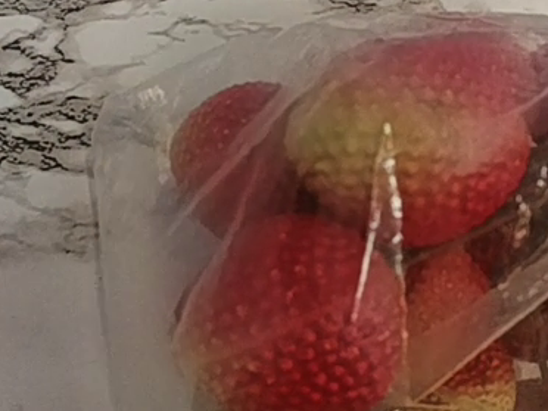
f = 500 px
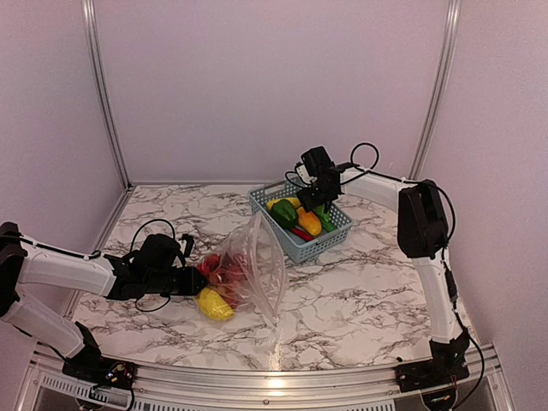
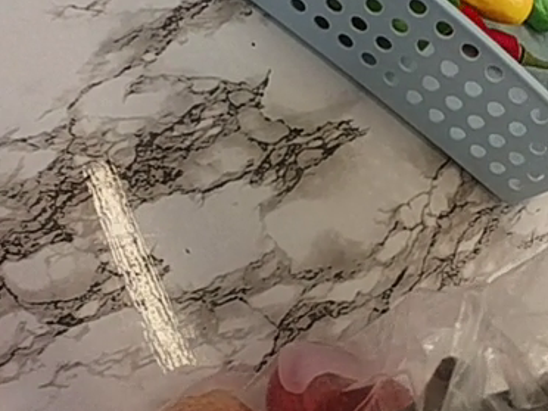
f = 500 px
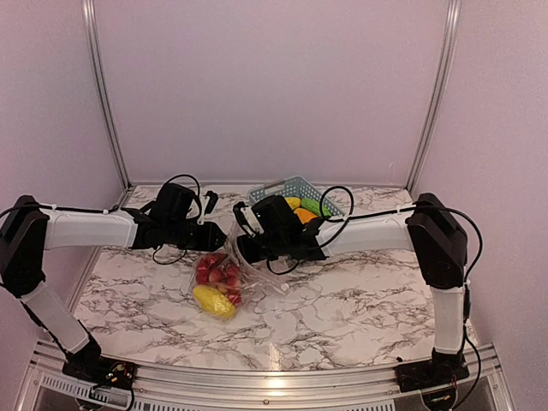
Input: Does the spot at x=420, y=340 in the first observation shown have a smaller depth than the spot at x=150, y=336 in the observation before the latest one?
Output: Yes
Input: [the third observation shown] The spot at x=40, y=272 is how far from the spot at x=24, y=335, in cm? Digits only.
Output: 2.6
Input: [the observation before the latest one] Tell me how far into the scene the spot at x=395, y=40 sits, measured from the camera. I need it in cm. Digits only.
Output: 21.6
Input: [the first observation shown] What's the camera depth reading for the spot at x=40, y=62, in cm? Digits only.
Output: 13.5
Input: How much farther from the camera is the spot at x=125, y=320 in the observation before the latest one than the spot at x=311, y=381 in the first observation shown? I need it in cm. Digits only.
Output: 12.3
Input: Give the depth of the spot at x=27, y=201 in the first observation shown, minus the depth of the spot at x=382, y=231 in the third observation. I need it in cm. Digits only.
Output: -11.3
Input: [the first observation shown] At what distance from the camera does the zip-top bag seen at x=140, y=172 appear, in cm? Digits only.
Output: 13.6
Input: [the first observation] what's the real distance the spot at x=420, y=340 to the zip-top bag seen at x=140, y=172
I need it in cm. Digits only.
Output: 9.2
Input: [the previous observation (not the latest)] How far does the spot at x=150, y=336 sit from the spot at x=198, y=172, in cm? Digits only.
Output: 7.3
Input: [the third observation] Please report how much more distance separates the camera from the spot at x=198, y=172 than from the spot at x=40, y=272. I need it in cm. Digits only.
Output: 3.3
